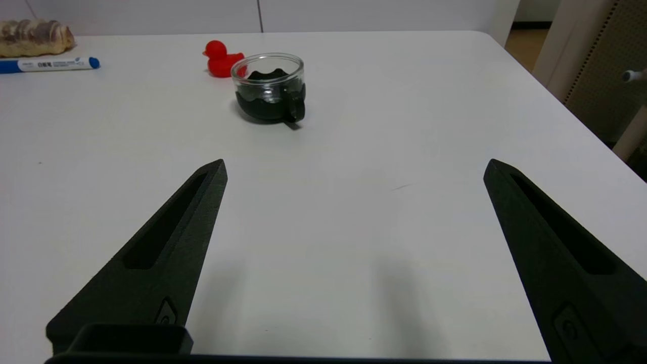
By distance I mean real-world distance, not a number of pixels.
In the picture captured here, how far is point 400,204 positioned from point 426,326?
10.7cm

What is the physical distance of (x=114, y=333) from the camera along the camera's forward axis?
0.216 ft

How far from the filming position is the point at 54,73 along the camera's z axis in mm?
503

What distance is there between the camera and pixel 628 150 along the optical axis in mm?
1132

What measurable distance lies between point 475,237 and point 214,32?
60.6 centimetres

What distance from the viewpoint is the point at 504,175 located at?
0.122 meters

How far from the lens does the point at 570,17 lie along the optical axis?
115.3cm

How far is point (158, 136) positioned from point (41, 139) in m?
0.133

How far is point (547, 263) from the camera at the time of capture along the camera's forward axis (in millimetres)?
95

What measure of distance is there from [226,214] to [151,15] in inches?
21.35

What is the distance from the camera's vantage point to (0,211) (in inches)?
11.18

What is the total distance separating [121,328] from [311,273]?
0.574 ft

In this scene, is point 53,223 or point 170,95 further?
point 170,95

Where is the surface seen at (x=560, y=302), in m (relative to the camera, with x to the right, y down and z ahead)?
(0.064, 0.032, 0.089)

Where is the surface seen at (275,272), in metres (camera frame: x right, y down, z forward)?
(-0.036, 0.062, 0.237)

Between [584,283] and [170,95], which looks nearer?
[584,283]

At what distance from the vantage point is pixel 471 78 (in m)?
0.471

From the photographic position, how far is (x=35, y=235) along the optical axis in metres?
0.263

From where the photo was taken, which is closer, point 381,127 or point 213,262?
point 213,262

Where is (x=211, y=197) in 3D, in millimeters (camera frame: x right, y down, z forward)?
(-42, 4, 120)

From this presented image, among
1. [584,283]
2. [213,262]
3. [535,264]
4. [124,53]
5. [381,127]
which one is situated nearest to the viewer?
[584,283]

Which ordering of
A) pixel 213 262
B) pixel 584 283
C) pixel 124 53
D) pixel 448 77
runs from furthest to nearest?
pixel 124 53 > pixel 448 77 > pixel 213 262 > pixel 584 283

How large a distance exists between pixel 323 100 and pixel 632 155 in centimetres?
129.3
